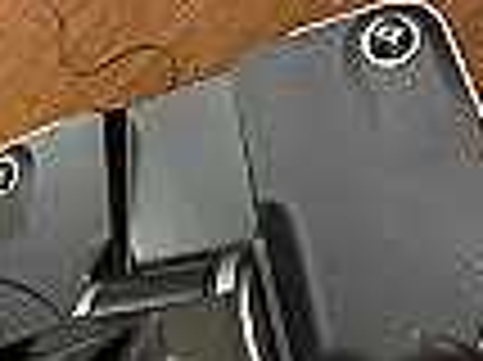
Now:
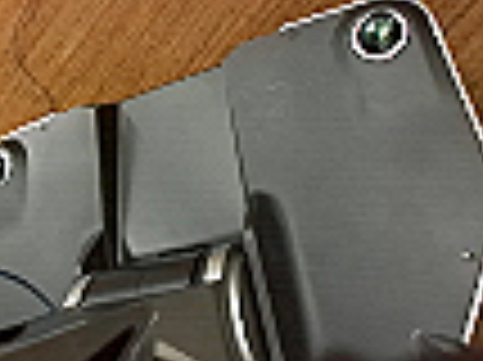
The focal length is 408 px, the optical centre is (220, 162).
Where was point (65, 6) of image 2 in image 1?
out of view
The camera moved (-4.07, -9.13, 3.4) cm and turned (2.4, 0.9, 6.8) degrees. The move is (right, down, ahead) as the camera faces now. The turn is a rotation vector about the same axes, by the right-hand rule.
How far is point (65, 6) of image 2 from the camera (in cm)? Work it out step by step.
Same point in image 1: out of view, so can't triangulate
Depth: about 87.2 cm
